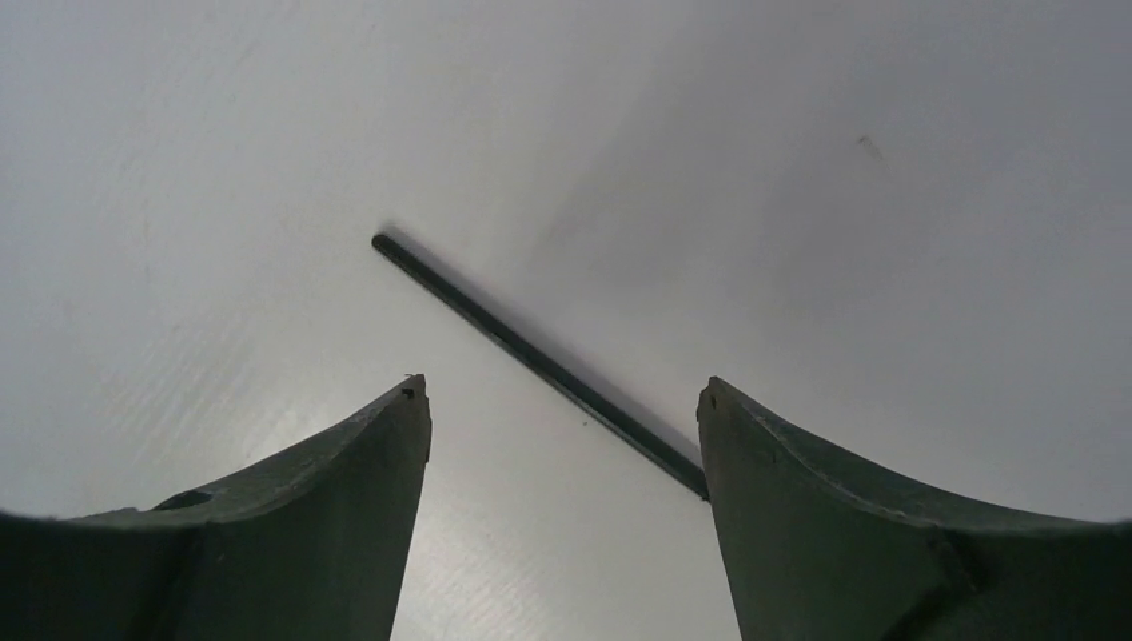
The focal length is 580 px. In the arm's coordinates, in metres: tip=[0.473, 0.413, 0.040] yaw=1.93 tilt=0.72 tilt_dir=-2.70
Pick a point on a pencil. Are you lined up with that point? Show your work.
Pencil: at (534, 354)
Spot straight below the gripper: (572, 358)
Error right in the picture ≈ -0.012 m
Error up in the picture ≈ 0.001 m
Picture right, in the arm's axes = (cos(yaw), sin(yaw)) = (cos(1.93), sin(1.93)) = (-0.352, 0.936)
Picture up, in the arm's axes = (-sin(yaw), cos(yaw)) = (-0.936, -0.352)
Move = error right × picture right + error up × picture up = -0.012 × (-0.352, 0.936) + 0.001 × (-0.936, -0.352) = (0.003, -0.012) m
New position = tip + move = (0.473, 0.413) + (0.003, -0.012) = (0.476, 0.401) m
Distance to move = √(0.003² + (-0.012)²) = 0.012 m
Lined up (within 0.02 m)? 0.012 < 0.02, so yes
